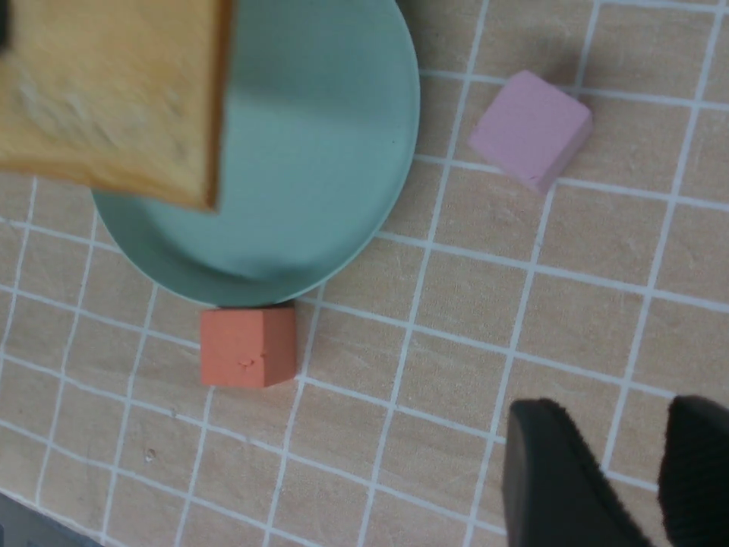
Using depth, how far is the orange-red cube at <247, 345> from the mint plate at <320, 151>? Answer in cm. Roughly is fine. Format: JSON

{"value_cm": 10}

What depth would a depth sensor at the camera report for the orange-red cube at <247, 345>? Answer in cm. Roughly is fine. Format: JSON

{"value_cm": 32}

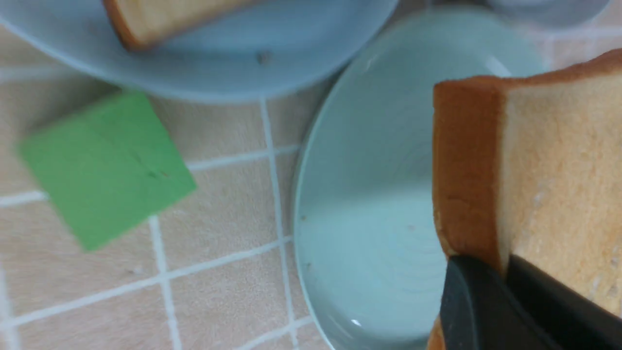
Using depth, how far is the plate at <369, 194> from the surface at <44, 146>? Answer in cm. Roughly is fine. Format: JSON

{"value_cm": 14}

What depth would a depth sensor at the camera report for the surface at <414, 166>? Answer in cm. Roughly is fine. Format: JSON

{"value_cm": 24}

